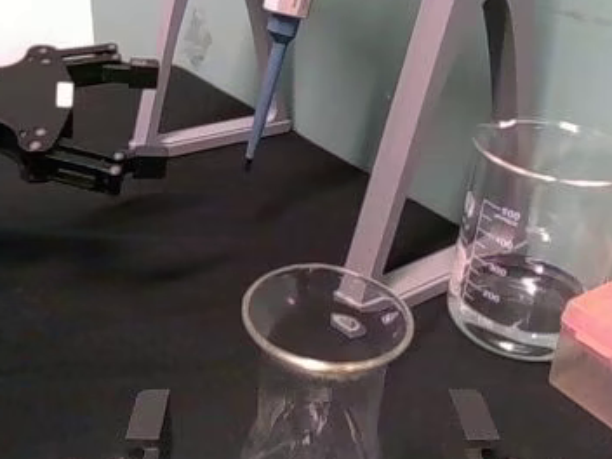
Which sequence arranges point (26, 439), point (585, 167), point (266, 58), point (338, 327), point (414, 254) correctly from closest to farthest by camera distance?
point (338, 327) < point (26, 439) < point (585, 167) < point (414, 254) < point (266, 58)

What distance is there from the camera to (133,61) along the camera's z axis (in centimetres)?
40.8

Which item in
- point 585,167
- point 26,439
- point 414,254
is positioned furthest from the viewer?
point 414,254

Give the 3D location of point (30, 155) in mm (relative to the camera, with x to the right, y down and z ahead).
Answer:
(-142, -38, 345)

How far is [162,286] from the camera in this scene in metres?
0.440

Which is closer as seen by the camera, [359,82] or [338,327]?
[338,327]

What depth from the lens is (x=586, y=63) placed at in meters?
0.421

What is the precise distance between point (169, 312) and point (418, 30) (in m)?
0.218

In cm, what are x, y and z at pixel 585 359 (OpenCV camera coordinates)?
(14.4, 6.7, 36.3)

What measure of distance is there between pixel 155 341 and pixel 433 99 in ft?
0.674

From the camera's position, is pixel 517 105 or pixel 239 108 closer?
pixel 517 105

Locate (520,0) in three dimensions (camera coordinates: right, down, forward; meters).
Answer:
(0.119, -0.127, 0.378)

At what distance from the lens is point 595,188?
0.343 m

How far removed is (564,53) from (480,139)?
97mm

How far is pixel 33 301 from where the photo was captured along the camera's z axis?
1.360 ft

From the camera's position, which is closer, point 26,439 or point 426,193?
point 26,439

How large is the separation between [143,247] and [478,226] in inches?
9.07

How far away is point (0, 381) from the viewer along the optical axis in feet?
1.159

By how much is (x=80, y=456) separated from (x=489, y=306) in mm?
230

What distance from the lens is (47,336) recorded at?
0.386 metres

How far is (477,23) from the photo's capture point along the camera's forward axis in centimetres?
46.9

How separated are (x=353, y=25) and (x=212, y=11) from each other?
245 mm

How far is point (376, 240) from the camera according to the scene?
39.5 centimetres
